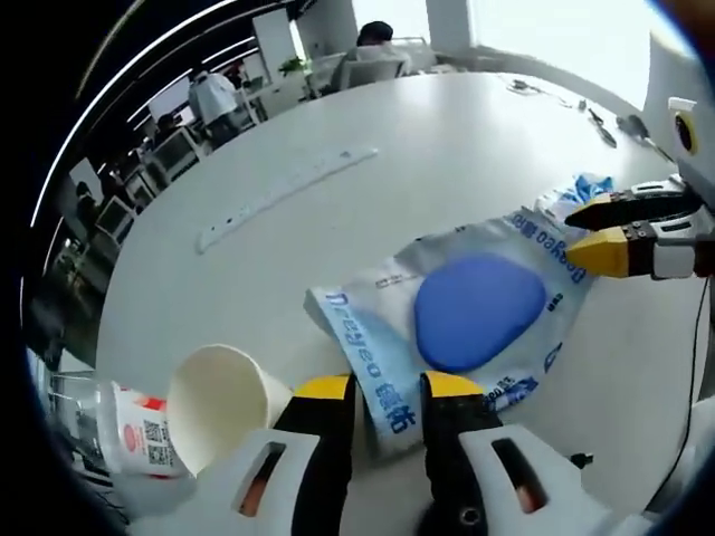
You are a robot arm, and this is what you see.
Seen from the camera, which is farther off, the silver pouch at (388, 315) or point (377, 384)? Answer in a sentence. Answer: That would be the silver pouch at (388, 315).
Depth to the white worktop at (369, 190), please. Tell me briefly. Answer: Estimated at 26.5 cm.
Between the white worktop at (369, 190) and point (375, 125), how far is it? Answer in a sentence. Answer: My estimate is 22.6 cm.
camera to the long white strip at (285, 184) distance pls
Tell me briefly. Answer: About 30.9 cm from the camera.
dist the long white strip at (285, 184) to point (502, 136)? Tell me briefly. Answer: approx 36.4 cm
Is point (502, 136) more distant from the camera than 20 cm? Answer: Yes.
